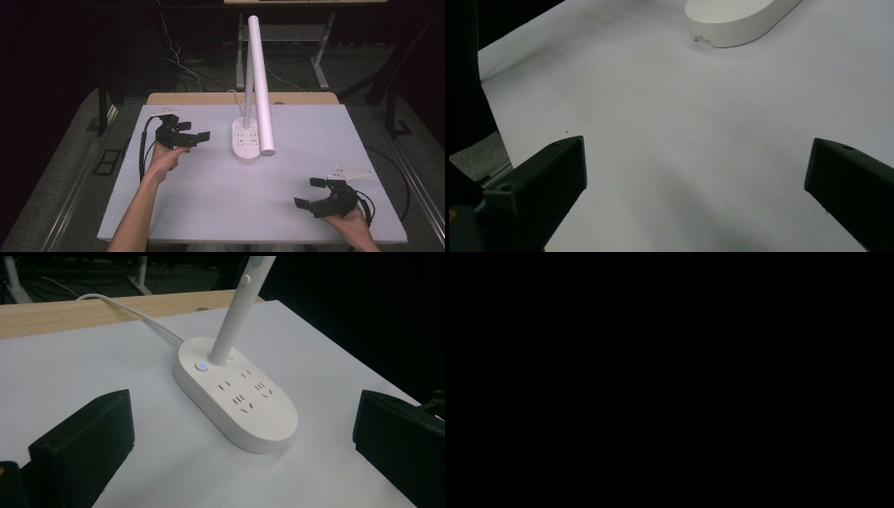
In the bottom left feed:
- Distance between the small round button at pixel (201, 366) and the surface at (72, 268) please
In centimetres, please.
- 200.8cm
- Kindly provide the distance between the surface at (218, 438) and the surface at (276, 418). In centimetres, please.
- 7.0cm
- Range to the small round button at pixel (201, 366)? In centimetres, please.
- 27.4cm
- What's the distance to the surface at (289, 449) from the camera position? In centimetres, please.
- 28.1cm
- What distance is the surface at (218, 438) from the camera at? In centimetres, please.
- 25.5cm
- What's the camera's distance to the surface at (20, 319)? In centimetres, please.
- 29.9cm
